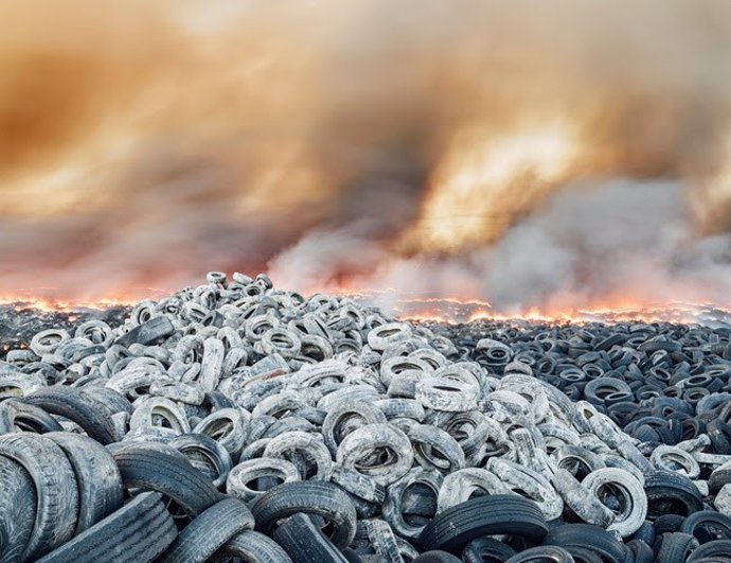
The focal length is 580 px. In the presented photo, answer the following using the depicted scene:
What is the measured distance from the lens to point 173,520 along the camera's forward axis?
388 cm

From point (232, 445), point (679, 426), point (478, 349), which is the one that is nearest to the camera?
point (232, 445)

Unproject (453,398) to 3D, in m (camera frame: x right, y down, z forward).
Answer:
(0.97, 1.28, 6.43)

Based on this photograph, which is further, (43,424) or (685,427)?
(685,427)

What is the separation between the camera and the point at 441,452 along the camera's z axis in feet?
18.8

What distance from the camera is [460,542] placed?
4.71 meters

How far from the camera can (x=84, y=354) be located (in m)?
11.2

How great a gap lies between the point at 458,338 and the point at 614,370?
20.2 feet

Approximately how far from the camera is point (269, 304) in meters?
13.9

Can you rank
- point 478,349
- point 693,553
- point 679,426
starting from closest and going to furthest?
point 693,553 → point 679,426 → point 478,349

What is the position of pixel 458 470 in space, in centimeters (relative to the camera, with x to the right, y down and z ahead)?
(89, 181, 560)

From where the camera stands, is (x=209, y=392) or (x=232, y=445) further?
(x=209, y=392)

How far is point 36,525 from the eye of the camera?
132 inches

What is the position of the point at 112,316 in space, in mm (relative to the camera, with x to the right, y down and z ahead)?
(-8176, 1131, 18906)

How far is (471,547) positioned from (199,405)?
402 centimetres

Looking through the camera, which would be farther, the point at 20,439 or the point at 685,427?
the point at 685,427

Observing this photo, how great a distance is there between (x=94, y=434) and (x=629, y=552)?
488 cm

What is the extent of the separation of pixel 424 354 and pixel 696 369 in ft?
22.9

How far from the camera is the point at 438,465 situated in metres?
5.76

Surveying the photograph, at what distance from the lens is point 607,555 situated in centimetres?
484

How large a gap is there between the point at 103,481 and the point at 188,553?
27.6 inches

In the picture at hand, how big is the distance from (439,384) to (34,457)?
4.37 meters

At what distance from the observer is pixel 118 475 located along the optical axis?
3779mm
